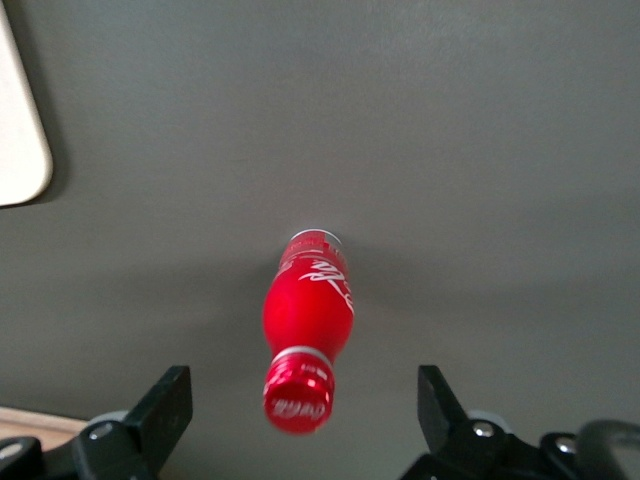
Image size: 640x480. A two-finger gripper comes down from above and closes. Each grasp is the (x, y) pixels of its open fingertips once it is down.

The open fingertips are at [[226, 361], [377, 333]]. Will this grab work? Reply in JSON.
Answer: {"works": true}

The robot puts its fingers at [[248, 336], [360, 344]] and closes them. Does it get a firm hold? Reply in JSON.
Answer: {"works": true}

